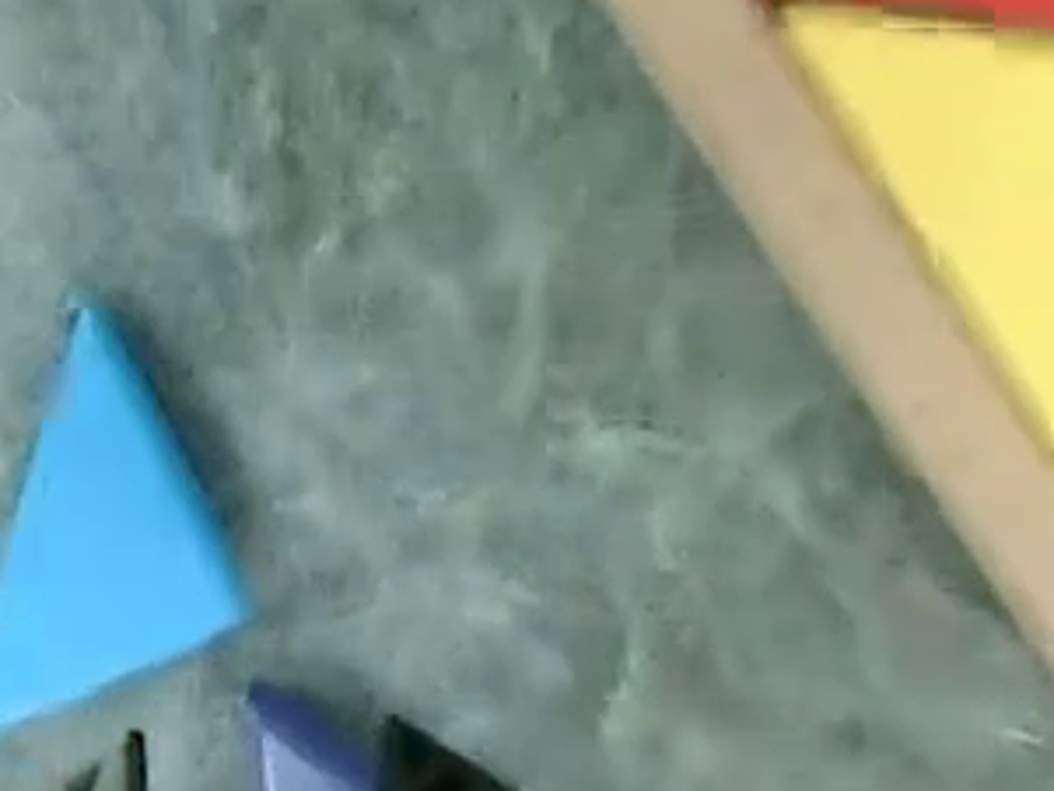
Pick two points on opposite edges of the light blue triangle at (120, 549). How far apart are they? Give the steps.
Actual size ~ 2.5 cm
Endpoints: (8, 522), (242, 580)
Apparent size = sqrt((242 - 8)**2 + (580 - 522)**2) = 241 px
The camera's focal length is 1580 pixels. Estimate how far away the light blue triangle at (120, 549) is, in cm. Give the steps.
Depth = focal length * actual size / apparent size = 1580 * 2.5 / 241 = 16.4 cm
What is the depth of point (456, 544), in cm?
16.7
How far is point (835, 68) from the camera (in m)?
0.145
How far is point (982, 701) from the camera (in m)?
0.172
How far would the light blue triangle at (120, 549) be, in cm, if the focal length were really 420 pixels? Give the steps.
Depth = focal length * actual size / apparent size = 420 * 2.5 / 241 = 4.4 cm
